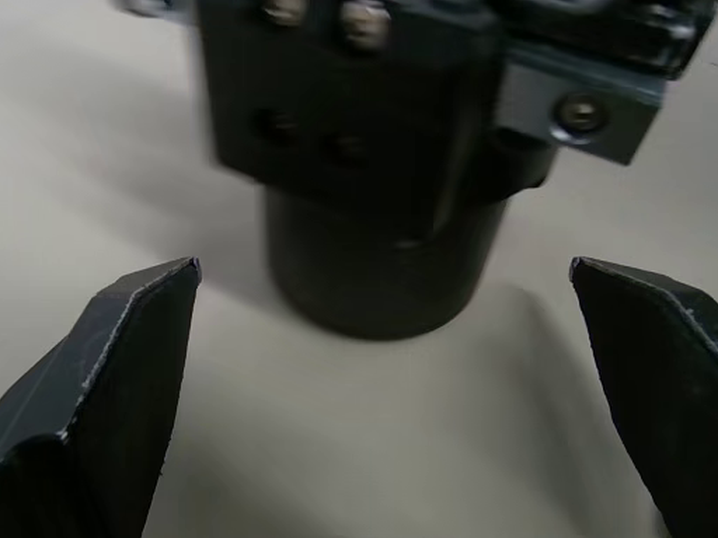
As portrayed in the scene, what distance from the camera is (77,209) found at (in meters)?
0.129

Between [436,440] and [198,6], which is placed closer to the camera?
[198,6]

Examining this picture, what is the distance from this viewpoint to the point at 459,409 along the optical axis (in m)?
0.103

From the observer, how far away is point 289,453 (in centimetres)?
9.6

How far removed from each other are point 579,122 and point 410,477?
62 millimetres

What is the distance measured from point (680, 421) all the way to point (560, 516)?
0.100ft

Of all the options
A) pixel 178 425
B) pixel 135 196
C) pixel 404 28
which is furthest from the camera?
pixel 135 196

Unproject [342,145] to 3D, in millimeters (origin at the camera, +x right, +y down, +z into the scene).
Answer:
(-2, -15, 69)

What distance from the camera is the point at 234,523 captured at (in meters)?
0.087

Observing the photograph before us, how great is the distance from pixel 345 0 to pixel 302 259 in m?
0.052

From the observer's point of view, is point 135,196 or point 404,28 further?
point 135,196

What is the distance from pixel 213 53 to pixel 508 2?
0.119 ft

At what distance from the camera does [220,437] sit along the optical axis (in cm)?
9.6

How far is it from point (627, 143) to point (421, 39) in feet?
0.095

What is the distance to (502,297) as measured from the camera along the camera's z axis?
12.0 centimetres

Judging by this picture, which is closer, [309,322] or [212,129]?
[212,129]

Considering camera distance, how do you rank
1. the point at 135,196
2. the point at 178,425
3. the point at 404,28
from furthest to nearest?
the point at 135,196
the point at 178,425
the point at 404,28

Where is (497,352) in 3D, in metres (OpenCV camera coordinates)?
(0.027, 0.016, 0.111)

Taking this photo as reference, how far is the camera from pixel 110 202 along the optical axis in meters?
0.131

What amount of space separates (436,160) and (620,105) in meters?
0.022

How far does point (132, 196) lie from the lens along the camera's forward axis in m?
0.131

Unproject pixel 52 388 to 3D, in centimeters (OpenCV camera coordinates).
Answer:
(-3.4, 1.3, 6.1)

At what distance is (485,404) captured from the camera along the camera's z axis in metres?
0.104
